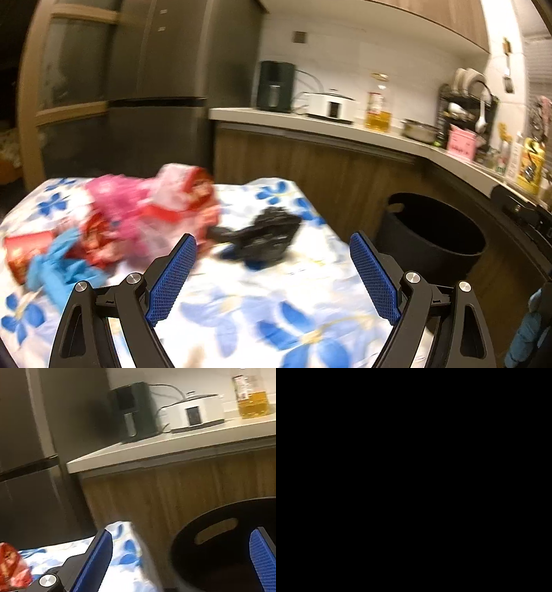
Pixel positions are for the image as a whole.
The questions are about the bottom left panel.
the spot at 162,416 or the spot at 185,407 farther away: the spot at 162,416
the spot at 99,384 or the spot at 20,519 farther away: the spot at 99,384
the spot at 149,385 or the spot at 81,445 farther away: the spot at 149,385
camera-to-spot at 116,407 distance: 1.21m
